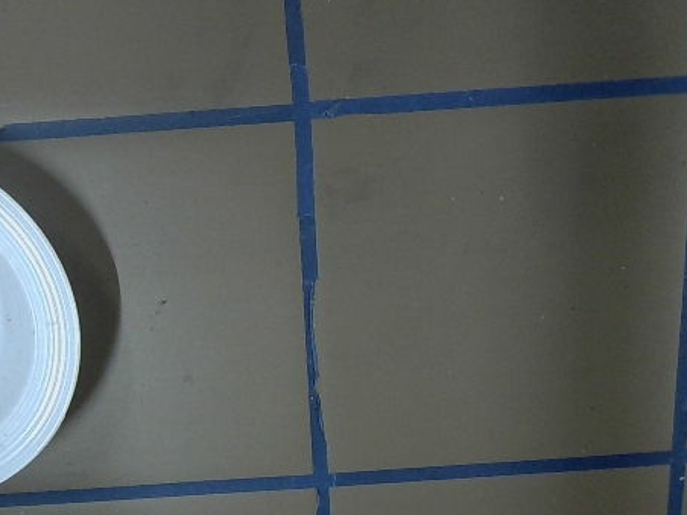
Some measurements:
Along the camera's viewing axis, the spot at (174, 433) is 17.7 inches out.
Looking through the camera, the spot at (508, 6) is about 16.4 inches away.
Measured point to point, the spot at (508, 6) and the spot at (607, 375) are 9.3 inches apart.
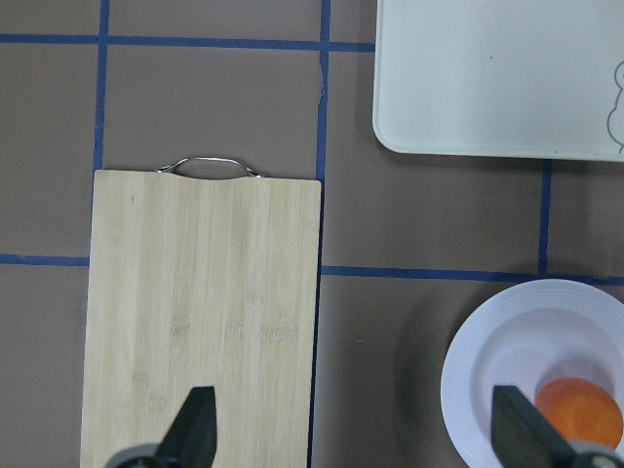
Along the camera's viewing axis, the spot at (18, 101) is 19.1 inches out.
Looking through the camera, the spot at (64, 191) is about 19.1 inches away.
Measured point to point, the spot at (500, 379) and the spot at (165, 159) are 16.7 inches apart.
